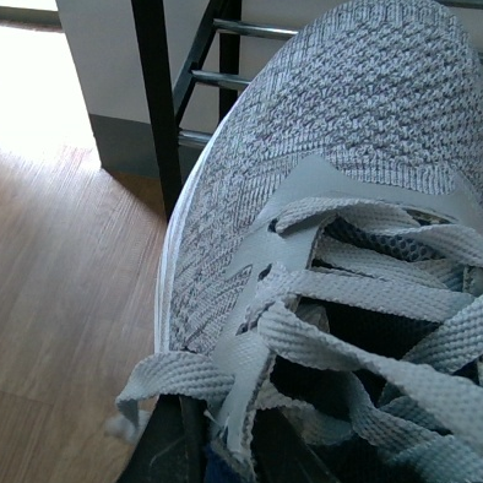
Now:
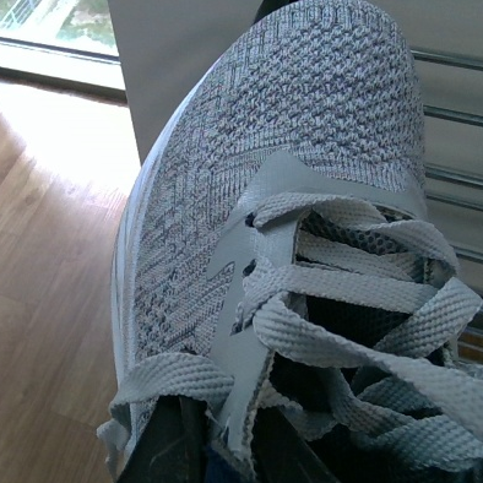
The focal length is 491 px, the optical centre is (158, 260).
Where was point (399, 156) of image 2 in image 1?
moved
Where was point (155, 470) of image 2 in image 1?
on the gripper
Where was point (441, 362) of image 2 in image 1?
on the gripper
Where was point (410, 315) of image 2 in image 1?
on the gripper
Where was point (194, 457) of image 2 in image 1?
on the gripper
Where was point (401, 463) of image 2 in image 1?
on the gripper
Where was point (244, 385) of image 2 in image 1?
on the gripper
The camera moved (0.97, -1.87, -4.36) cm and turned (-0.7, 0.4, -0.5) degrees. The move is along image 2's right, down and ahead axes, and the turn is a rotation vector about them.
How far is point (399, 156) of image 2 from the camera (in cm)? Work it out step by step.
Same point in image 1: it moved, so can't triangulate
Depth ~ 12.8 cm
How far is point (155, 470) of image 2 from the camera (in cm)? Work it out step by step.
Same point in image 1: it moves with the camera, so can't triangulate
Depth ~ 6.5 cm
